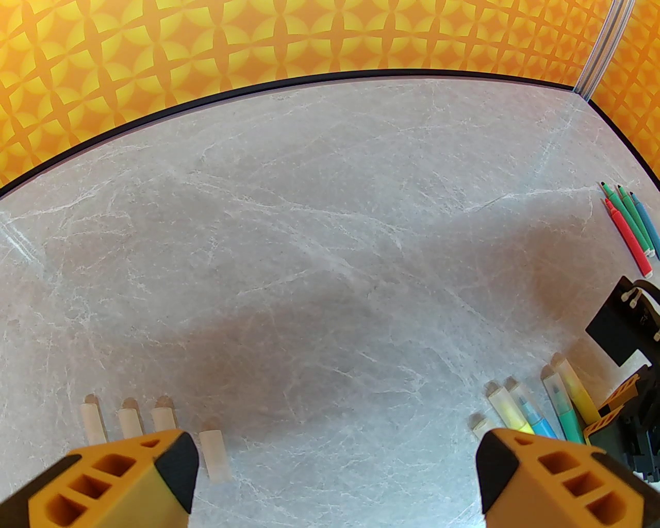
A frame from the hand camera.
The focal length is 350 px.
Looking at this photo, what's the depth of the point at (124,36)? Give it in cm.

26.4

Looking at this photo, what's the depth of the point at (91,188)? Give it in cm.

30.6

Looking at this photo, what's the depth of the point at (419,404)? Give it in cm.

22.5

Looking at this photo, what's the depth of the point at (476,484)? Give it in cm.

19.6

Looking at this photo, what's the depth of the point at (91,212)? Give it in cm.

29.1

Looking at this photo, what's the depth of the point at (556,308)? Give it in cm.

26.4

